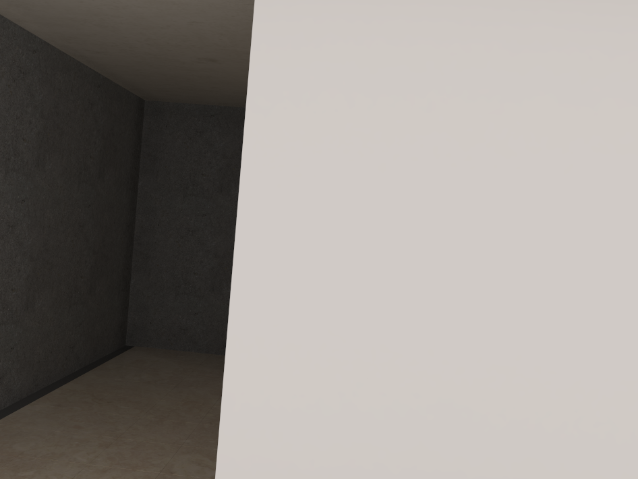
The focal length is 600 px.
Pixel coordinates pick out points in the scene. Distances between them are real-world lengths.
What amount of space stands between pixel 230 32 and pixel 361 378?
7.60 ft

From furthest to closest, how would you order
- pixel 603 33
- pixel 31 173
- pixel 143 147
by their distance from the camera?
pixel 143 147 > pixel 31 173 > pixel 603 33

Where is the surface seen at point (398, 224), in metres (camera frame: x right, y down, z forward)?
(0.28, -0.05, 2.13)

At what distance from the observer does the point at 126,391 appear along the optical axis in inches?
180

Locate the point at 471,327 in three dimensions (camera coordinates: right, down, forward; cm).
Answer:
(54, 31, 213)

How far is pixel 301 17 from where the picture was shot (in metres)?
2.14

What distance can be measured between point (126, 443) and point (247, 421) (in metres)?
1.74

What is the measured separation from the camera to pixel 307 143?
7.04 feet

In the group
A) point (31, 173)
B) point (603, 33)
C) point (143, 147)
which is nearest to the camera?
point (603, 33)

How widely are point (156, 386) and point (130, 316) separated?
1.52 m

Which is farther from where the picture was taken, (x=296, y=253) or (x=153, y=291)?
(x=153, y=291)

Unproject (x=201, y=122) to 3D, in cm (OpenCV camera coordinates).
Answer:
(-118, -118, 599)

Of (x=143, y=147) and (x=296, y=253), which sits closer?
(x=296, y=253)

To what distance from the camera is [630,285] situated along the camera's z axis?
2.09m

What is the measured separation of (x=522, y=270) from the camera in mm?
2109

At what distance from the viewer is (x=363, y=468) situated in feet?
7.08

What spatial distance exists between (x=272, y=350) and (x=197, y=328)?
4039 millimetres

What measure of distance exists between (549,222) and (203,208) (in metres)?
4.38

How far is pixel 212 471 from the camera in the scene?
3291 millimetres

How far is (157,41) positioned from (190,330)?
312 cm

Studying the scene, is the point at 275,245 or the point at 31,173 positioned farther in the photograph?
the point at 31,173

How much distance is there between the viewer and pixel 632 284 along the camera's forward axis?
2.09 meters

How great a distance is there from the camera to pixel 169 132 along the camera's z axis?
19.7 ft
